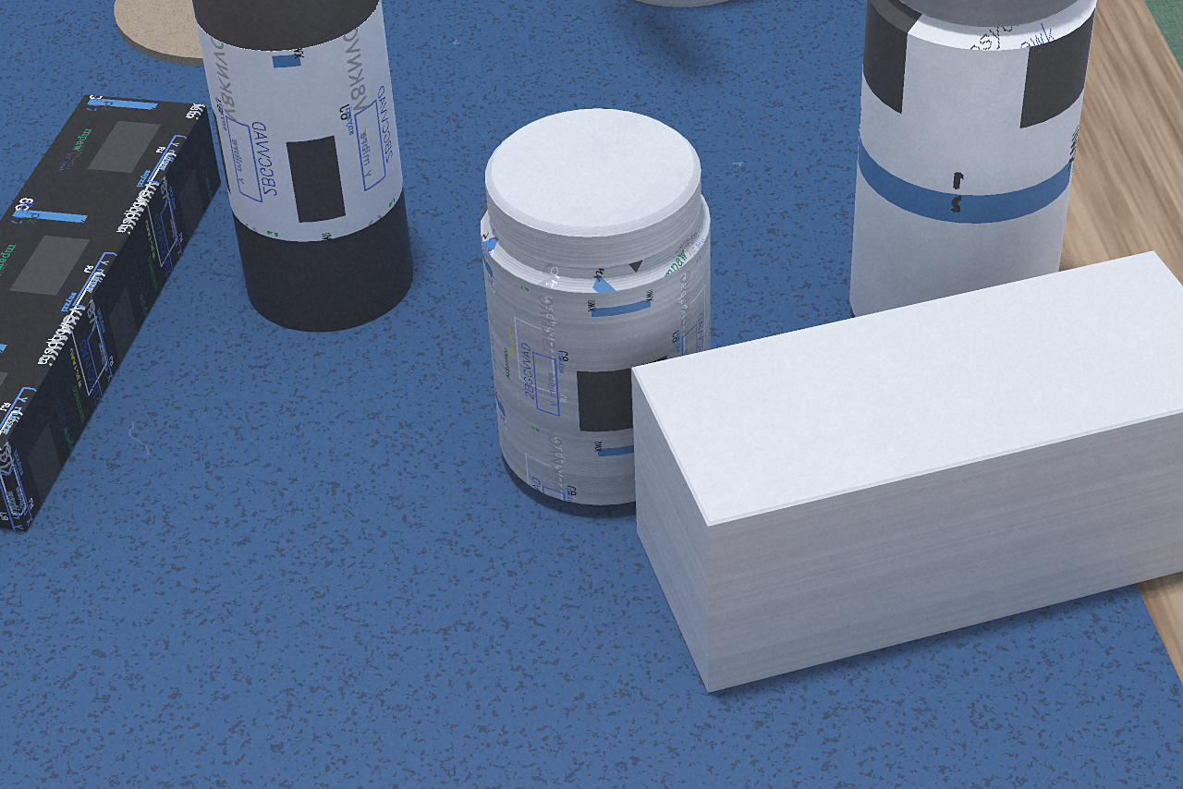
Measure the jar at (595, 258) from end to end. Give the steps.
True span ≈ 12.2 cm
Opposite edges: (595, 109), (595, 503)
Apparent span = 503 − 109 = 394 px
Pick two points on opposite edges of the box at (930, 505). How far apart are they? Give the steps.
True span ≈ 9.5 cm
Opposite edges: (887, 311), (958, 627)
Apparent span = √((958 − 887)² + (627 − 311)²) = 324 px
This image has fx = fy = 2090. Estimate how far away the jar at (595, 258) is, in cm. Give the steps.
Depth = focal length × true span / apparent span = 2090 × 12.2 / 394 = 64.7 cm
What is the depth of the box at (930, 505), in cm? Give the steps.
Depth = focal length × true span / apparent span = 2090 × 9.5 / 324 = 61.3 cm
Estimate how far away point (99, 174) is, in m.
0.74
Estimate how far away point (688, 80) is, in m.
0.84
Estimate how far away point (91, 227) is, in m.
0.72
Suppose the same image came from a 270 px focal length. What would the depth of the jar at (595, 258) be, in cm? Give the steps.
Depth = focal length × true span / apparent span = 270 × 12.2 / 394 = 8.4 cm
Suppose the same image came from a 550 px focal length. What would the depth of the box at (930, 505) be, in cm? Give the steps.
Depth = focal length × true span / apparent span = 550 × 9.5 / 324 = 16.1 cm
